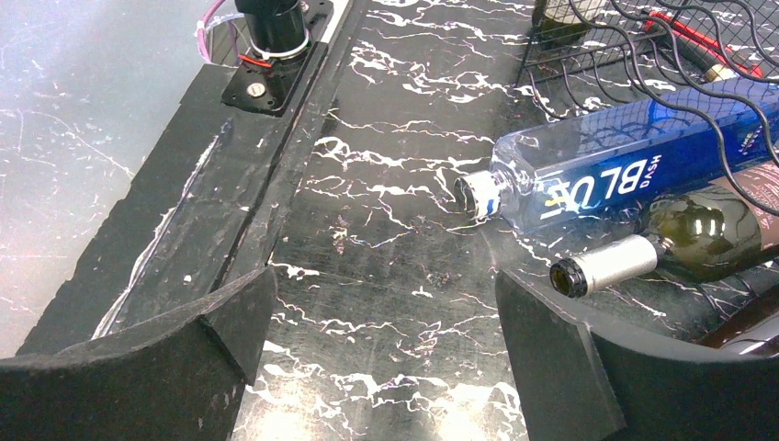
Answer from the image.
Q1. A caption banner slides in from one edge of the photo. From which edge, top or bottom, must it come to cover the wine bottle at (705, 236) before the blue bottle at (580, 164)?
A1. Bottom.

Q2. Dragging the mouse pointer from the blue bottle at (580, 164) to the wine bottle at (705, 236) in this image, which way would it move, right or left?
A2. Right.

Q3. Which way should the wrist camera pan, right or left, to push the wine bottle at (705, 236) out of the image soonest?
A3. Left.

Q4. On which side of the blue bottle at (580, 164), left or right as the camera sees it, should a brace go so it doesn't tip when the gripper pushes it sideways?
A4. Right.

